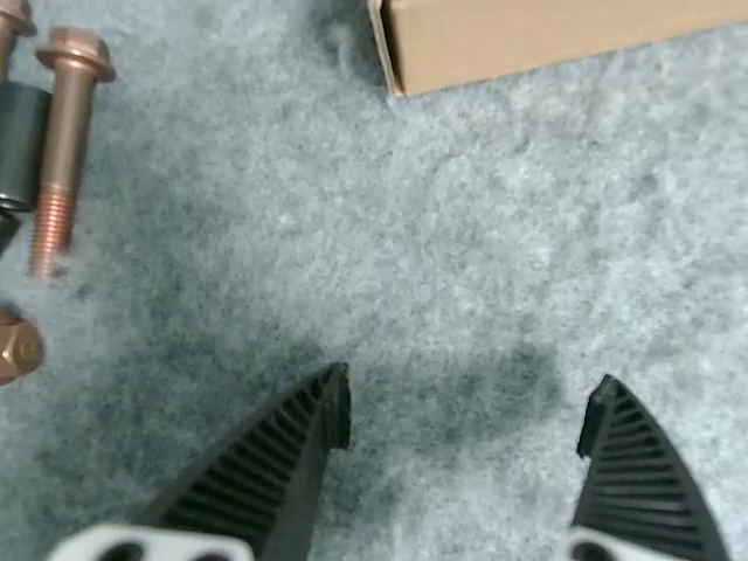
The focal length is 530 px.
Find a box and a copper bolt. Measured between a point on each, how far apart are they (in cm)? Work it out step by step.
Box: at (435, 43), depth ≈ 12.0 cm
Copper bolt: at (76, 53), depth ≈ 14.0 cm
Gap in the image plane ≈ 9.4 cm
Depth gap = 14.0 - 12.0 = 2.0 cm
Distance = √(gap in the image plane² + depth gap²) = √(9.4² + 2.0²) = 9.6 cm
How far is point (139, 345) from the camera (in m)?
0.145
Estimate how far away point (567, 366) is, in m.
0.133
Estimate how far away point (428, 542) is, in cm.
13.0
